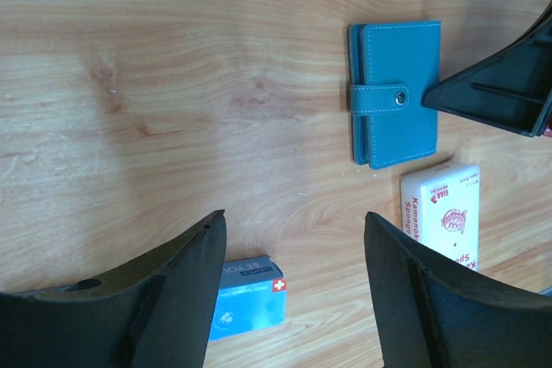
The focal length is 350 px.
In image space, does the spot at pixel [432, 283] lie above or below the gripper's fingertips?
Below
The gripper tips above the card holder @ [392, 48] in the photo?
No
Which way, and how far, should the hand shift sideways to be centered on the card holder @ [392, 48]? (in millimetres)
69 millimetres to the right
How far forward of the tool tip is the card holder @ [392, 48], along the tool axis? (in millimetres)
Approximately 149 millimetres
